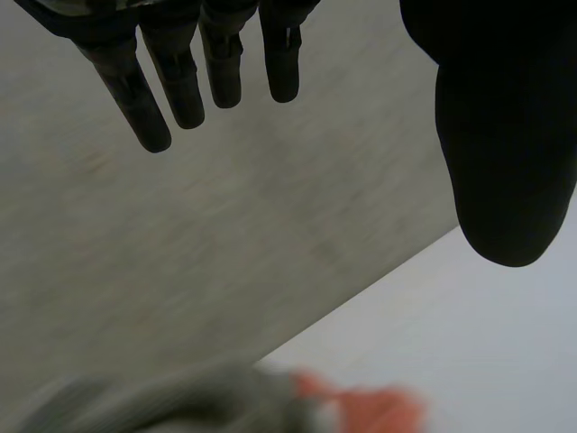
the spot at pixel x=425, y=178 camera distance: 74.4 cm
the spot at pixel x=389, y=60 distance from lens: 71.8 cm
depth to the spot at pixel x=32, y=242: 50.3 cm
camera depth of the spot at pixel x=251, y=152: 61.7 cm
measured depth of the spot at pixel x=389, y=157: 71.4 cm
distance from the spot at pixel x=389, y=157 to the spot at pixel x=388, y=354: 40.5 cm
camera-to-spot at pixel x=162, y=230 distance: 56.4 cm
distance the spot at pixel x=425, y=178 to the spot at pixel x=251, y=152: 37.6 cm
